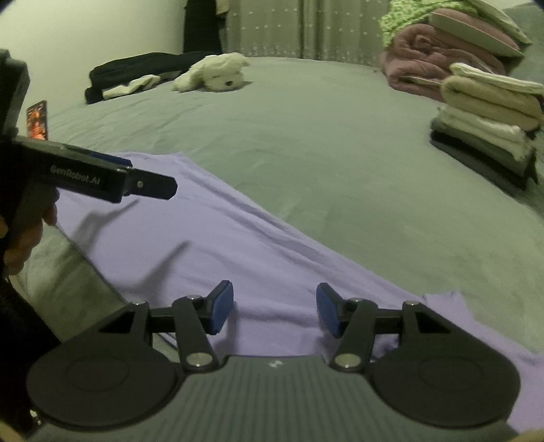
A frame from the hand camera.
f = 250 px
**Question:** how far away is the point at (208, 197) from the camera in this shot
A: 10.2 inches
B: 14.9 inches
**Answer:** A

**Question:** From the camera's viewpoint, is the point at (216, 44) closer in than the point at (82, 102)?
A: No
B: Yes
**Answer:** A

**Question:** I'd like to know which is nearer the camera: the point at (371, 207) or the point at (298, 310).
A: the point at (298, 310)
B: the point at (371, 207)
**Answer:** A

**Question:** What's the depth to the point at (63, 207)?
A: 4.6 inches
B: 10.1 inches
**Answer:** B

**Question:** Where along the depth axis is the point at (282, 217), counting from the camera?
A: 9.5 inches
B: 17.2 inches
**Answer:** A

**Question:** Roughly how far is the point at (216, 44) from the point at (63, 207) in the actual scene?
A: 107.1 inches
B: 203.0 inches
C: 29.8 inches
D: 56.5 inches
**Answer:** A

